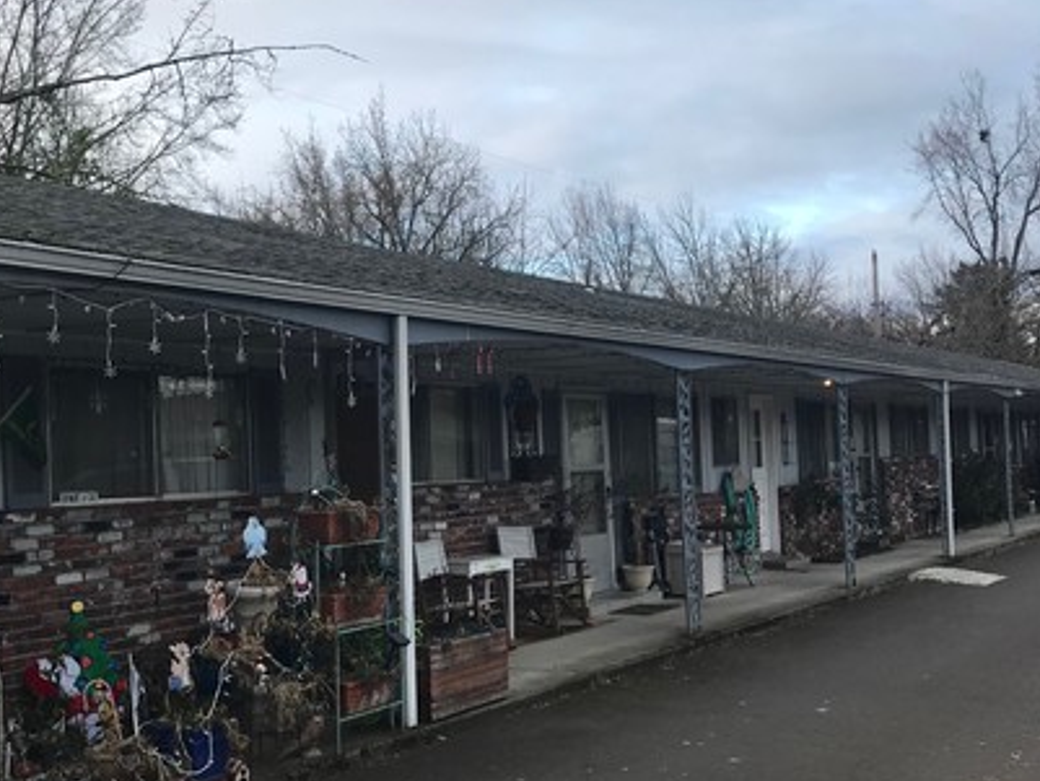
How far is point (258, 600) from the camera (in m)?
7.301
